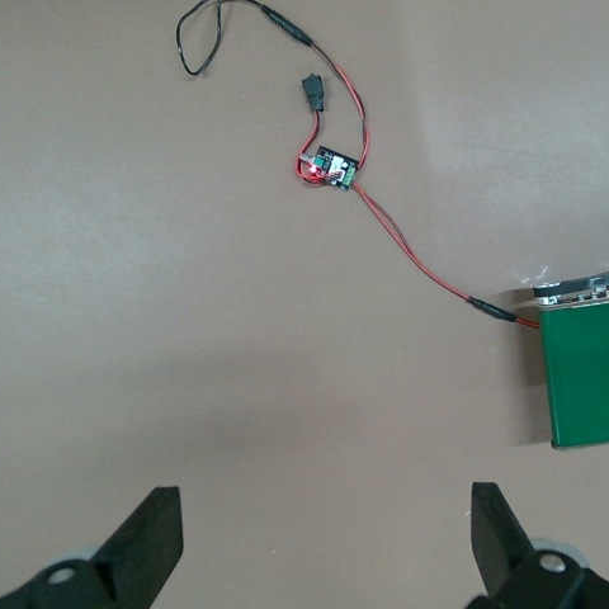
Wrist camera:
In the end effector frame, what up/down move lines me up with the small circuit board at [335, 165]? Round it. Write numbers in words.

nineteen centimetres up

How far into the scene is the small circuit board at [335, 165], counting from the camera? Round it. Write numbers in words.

fifty-five centimetres

